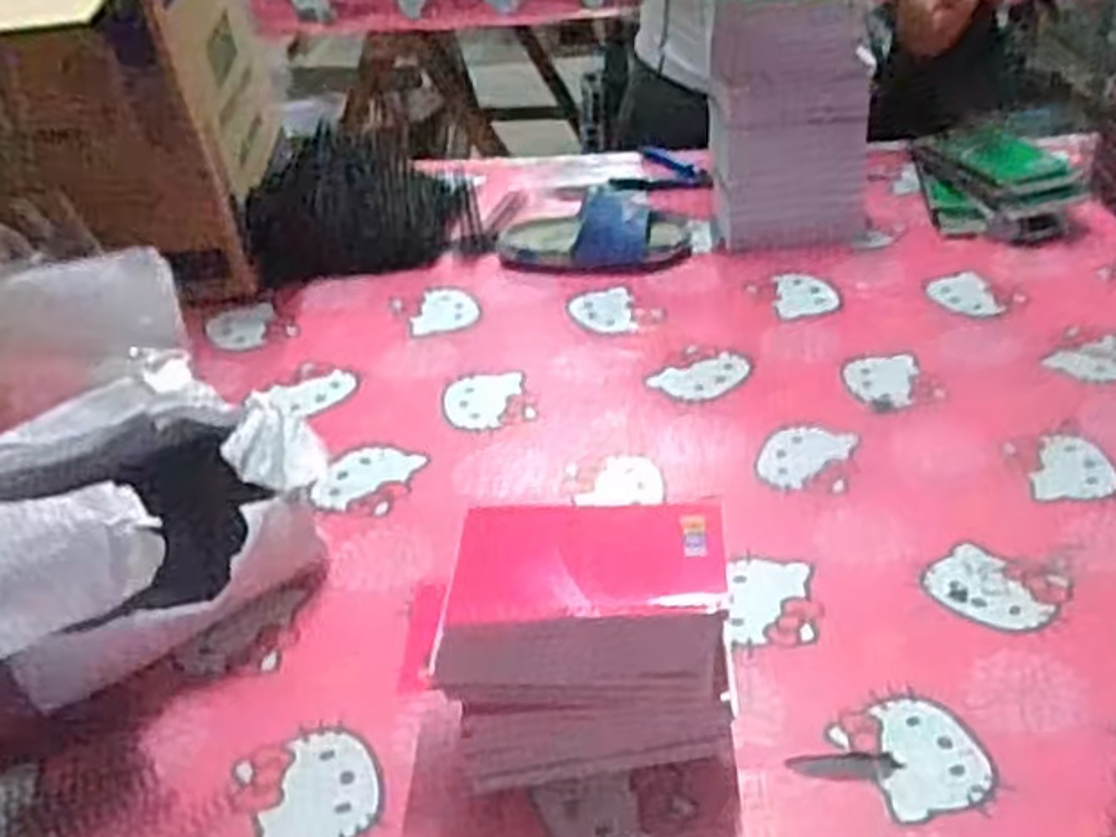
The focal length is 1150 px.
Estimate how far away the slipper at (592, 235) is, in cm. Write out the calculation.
Edges: (495, 237), (690, 236)
True size across the line of sight ~ 18.2 cm
Size in pixels = sqrt((690 - 495)**2 + (237 - 236)**2) = 195 px
Distance from the camera = focal length * true size / size in pixels = 1150 * 18.2 / 195 = 107.3 cm
